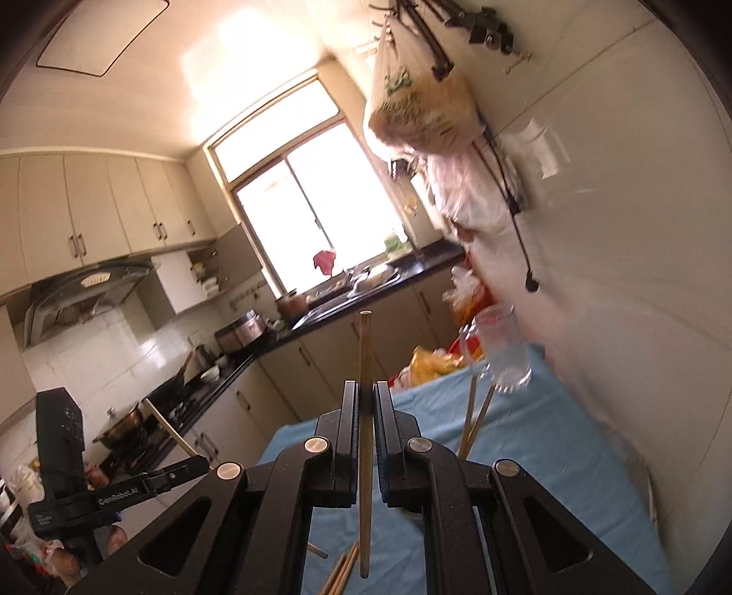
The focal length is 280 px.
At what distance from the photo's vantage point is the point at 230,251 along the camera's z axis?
6.926ft

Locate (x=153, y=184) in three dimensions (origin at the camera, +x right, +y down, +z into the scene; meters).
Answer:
(-1.523, -0.976, 1.482)

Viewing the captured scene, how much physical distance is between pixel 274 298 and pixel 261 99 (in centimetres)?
176.3

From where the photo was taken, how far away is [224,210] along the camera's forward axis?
6.649 feet

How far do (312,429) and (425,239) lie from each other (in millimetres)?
1564

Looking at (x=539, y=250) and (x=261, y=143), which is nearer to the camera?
(x=539, y=250)

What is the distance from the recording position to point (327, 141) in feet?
6.128

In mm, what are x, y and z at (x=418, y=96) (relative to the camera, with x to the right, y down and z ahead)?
(111, -417, 403)

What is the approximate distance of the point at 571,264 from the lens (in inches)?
16.19

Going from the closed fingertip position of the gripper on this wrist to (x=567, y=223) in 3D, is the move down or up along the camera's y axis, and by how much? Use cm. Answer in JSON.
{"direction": "up", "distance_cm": 19.5}

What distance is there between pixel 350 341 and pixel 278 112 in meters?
1.963

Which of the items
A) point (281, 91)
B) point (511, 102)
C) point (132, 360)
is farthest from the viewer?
point (281, 91)

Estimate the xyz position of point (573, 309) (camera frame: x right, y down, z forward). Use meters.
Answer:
(0.446, -0.014, 0.464)

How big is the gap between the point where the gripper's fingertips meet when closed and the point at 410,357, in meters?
1.531

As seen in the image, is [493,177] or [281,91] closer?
[493,177]

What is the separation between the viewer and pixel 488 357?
47.8cm

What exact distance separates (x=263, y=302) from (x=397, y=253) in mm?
1141

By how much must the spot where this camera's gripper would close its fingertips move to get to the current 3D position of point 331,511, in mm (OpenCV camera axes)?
(-49, 294, 262)

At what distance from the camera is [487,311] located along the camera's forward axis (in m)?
0.482

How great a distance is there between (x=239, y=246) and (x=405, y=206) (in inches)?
52.66

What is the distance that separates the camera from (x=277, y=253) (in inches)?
86.04

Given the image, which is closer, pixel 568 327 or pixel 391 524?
pixel 391 524

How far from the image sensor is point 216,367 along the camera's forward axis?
1.564 metres

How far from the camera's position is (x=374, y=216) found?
6.534 feet

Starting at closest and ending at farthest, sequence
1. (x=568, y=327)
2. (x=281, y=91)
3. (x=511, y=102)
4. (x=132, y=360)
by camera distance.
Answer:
1. (x=511, y=102)
2. (x=568, y=327)
3. (x=132, y=360)
4. (x=281, y=91)

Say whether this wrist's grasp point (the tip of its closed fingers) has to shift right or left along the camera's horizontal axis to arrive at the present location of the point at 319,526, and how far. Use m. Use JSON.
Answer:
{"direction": "left", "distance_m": 0.069}

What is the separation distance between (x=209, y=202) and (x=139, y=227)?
84.1cm
